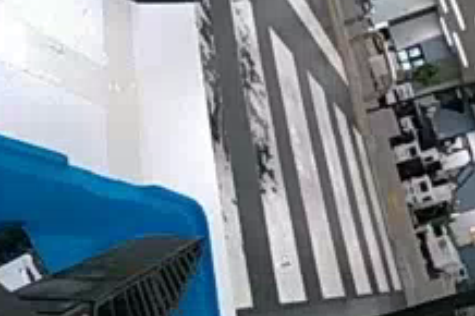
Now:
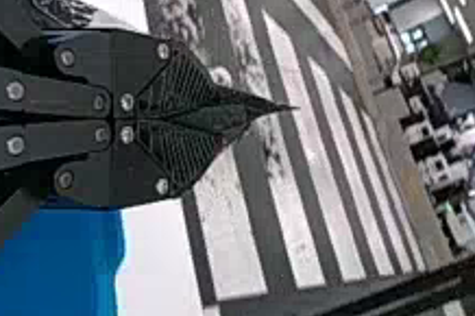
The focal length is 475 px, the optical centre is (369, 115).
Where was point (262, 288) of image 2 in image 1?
[248, 303]
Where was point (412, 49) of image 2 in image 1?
[408, 66]
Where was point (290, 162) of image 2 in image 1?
[283, 178]
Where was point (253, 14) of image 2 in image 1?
[260, 29]
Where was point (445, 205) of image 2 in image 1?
[426, 226]
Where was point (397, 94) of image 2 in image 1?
[390, 114]
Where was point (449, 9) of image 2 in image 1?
[448, 32]
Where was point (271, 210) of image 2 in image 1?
[262, 226]
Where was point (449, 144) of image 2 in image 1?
[436, 166]
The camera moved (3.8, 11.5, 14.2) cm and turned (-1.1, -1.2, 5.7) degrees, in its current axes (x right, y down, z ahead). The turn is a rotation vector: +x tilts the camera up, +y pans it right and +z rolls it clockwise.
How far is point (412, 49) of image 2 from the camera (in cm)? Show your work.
In image 1: (408, 66)
Lens distortion: small
Without the rotation = (408, 66) rotated by (1.1, 1.2, -5.7) degrees = (413, 53)
Parallax in y = 53 - 49 = 4 px, too small to triangulate
Depth ~ 742.6 cm
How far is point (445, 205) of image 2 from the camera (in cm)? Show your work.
In image 1: (426, 226)
Lens distortion: small
Without the rotation = (426, 226) rotated by (1.1, 1.2, -5.7) degrees = (446, 210)
Parallax in y = 210 - 205 = 5 px, too small to triangulate
Depth ~ 900.7 cm
